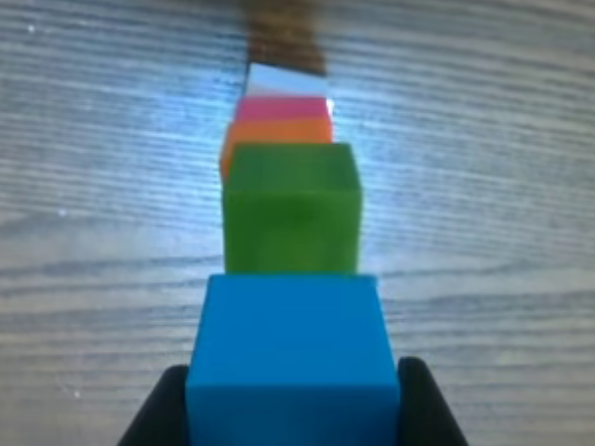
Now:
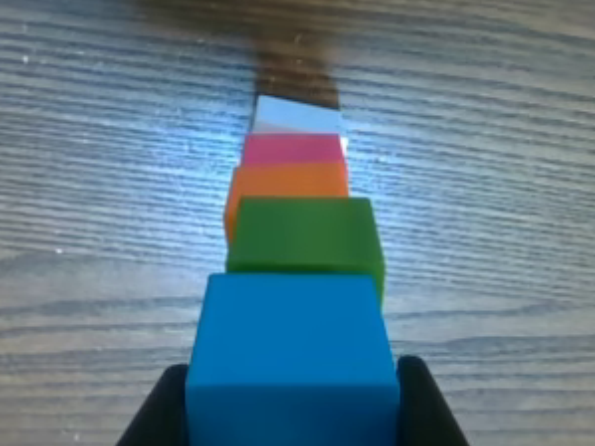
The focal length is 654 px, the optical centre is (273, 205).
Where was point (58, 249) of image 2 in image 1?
[62, 211]
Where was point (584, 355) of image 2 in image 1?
[556, 312]
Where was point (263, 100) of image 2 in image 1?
[255, 68]
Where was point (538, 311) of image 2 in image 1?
[513, 270]
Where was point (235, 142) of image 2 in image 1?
[229, 108]
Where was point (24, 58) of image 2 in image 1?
[30, 28]
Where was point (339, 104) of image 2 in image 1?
[325, 72]
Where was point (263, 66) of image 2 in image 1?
[255, 35]
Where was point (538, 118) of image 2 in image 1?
[511, 85]
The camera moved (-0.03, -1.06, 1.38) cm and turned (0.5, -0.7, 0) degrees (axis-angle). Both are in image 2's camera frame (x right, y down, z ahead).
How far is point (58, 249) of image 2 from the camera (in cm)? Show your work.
Match in image 1: (62, 211)
Lens distortion: small
With the camera's turn undone = (62, 211) rotated by (-0.5, 0.7, 0) degrees = (71, 217)
Shift in y = 217 - 249 = -32 px
Pixels from centre = 217 - 205 = 12 px
Depth = (focal length × move down - pixels from centre × move ahead) / shift = (654 × (-1.06) - 12 × 1.38) / (-32) = (-693.24 - 16.56) / (-32) = -709.8 / (-32) = 22.2 cm
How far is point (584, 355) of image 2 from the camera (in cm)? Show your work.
Match in image 1: (556, 312)
Lens distortion: small
With the camera's turn undone = (556, 312) rotated by (-0.5, 0.7, 0) degrees = (566, 318)
Shift in y = 318 - 355 = -37 px
Pixels from centre = 318 - 205 = 113 px
Depth = (focal length × move down - pixels from centre × move ahead) / shift = (654 × (-1.06) - 113 × 1.38) / (-37) = (-693.24 - 155.94) / (-37) = -849.18 / (-37) = 23.0 cm
